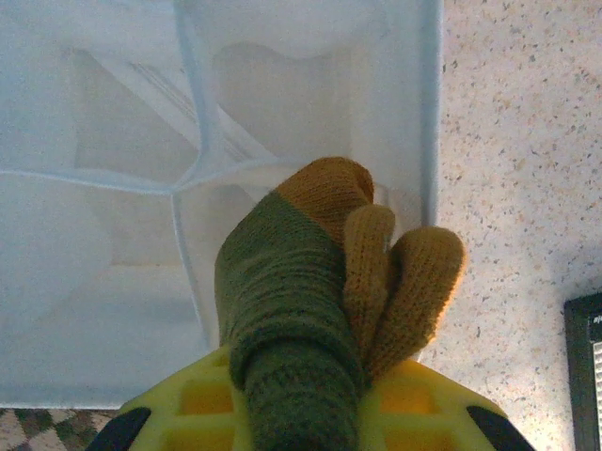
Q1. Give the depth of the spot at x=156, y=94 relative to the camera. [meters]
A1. Somewhere near 0.206 meters.

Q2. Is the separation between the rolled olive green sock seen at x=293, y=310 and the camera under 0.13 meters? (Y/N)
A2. Y.

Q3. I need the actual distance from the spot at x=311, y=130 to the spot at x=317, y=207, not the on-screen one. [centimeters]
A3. My estimate is 11.9 centimeters.

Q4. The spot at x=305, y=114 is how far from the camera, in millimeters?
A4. It's 207 millimeters away.

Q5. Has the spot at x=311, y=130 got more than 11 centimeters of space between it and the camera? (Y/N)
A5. Y.

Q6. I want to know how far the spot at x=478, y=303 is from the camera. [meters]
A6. Close to 0.241 meters.

